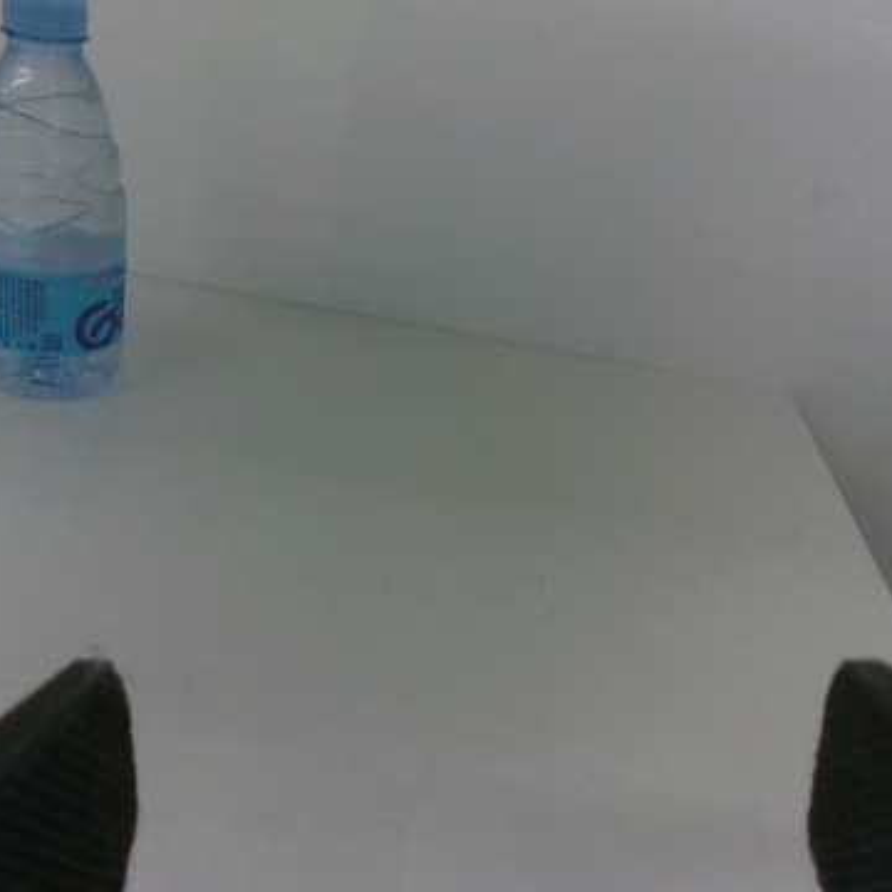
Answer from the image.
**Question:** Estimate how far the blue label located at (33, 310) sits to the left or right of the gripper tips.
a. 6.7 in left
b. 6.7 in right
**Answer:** a. 6.7 in left

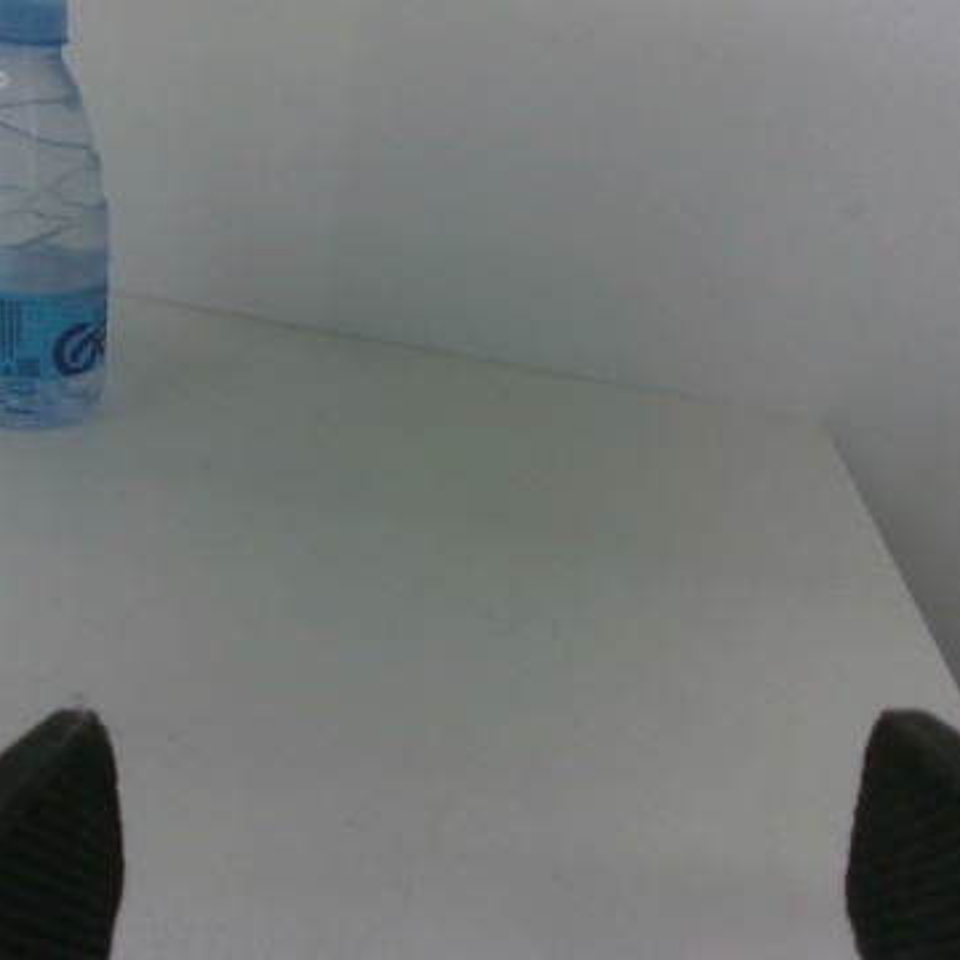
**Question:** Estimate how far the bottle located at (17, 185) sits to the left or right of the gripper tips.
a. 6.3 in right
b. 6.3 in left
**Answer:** b. 6.3 in left

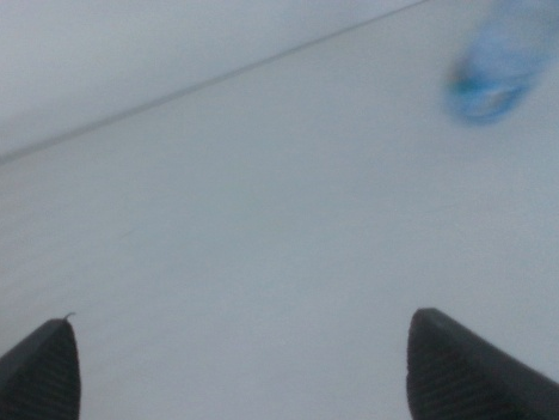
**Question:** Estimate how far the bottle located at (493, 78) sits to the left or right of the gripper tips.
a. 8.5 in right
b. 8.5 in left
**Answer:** a. 8.5 in right

